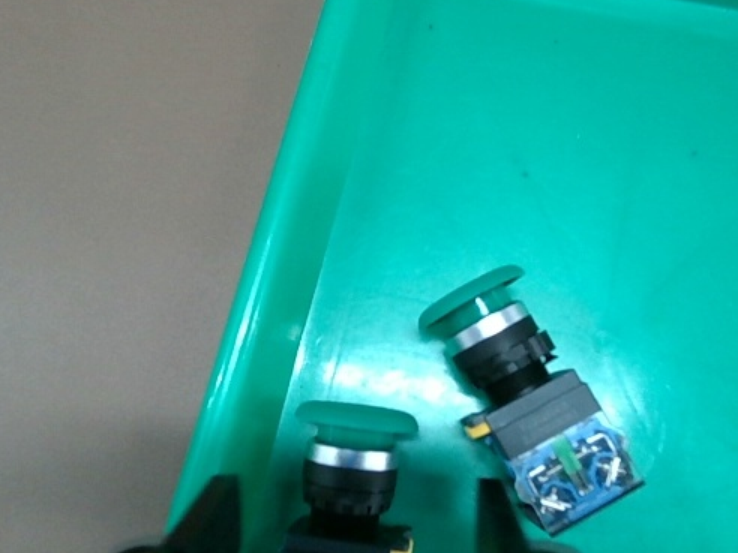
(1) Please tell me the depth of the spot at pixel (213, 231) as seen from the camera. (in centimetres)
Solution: 22.4
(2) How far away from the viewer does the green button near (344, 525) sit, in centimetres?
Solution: 17.1
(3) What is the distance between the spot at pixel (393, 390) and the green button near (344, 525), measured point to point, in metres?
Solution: 0.050
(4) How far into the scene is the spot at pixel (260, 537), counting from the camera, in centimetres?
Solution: 19.5
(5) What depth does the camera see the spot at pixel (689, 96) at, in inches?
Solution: 8.8
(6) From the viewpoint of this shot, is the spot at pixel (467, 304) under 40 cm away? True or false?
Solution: True.
